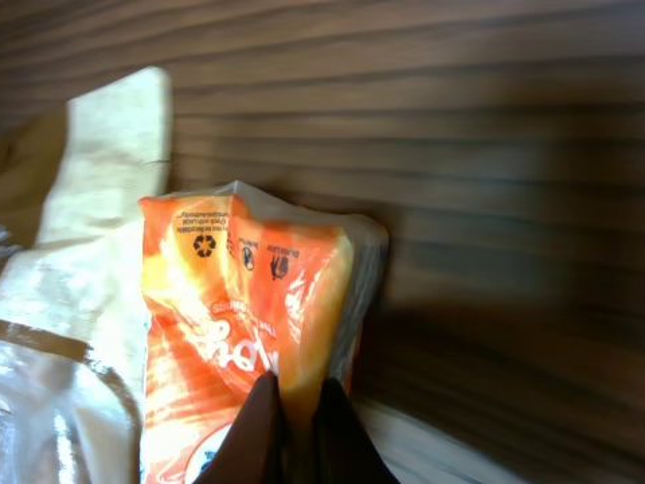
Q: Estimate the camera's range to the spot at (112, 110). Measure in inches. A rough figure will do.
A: I'd say 5 inches.
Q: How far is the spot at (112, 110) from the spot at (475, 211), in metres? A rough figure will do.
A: About 0.10 metres, straight-line.
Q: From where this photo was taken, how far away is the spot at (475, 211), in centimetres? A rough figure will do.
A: The spot at (475, 211) sits about 8 centimetres away.
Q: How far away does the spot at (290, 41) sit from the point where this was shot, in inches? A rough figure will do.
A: Roughly 4 inches.
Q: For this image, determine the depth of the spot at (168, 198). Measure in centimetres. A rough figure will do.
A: Close to 10 centimetres.
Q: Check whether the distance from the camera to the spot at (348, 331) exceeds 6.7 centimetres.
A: Yes
